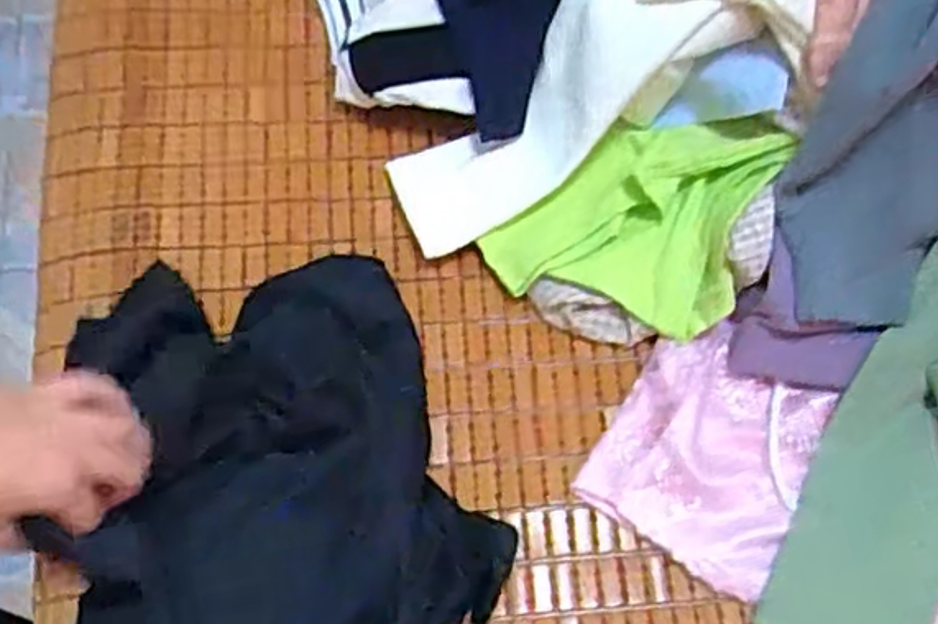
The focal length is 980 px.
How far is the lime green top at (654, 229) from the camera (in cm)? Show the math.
Edge pixels: (482, 259), (791, 136)
Real span ≈ 21.2 cm
Apparent span = sqrt((791 - 482)^2 + (259 - 136)^2) = 333 px
Depth = focal length * real span / apparent span = 980 * 21.2 / 333 = 62.4 cm
